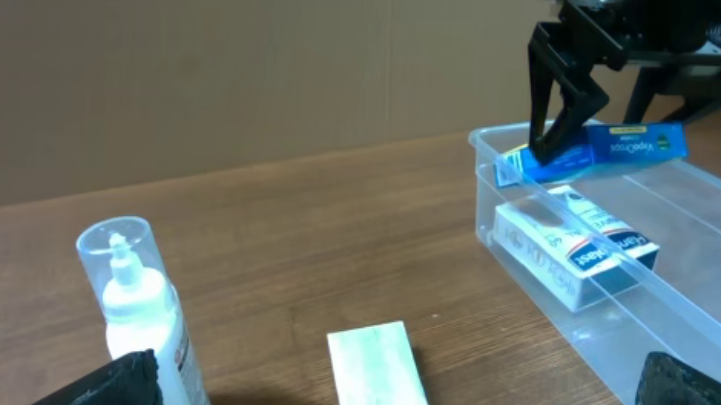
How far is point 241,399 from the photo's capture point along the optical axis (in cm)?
31.2

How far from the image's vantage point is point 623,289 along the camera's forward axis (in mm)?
261

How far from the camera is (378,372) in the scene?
0.288m

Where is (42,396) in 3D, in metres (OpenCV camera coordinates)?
(-0.197, 0.121, 0.325)

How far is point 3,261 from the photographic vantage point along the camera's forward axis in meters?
0.462

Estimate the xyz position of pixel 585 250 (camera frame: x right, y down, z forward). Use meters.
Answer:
(0.136, 0.029, 0.291)

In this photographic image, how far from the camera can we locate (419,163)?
0.607 metres

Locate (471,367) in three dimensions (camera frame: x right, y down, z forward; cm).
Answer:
(7.4, 10.9, 32.3)

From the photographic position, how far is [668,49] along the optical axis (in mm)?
261

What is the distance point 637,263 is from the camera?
24.4 cm

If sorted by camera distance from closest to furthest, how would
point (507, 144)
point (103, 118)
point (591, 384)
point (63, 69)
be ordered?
point (591, 384) < point (507, 144) < point (63, 69) < point (103, 118)

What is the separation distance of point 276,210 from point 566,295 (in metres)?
0.302

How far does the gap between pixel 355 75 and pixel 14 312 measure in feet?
1.335

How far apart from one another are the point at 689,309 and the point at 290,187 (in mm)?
423

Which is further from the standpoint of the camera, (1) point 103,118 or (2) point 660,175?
(1) point 103,118

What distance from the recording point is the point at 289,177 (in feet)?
1.935

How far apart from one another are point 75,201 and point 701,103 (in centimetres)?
58.4

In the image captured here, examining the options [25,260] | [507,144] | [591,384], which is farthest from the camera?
[25,260]

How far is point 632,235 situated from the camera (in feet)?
1.131

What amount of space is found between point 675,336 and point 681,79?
147 mm

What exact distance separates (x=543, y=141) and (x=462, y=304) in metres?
0.138

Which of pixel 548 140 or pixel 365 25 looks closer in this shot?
pixel 548 140

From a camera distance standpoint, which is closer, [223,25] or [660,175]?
[660,175]
